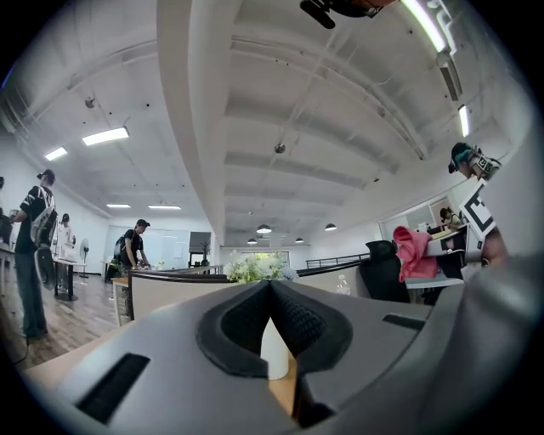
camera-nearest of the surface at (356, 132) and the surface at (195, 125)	The surface at (195, 125).
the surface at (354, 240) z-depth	5.2 m.
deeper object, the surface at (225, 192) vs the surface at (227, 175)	The surface at (225, 192).
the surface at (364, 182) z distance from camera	4.4 m.
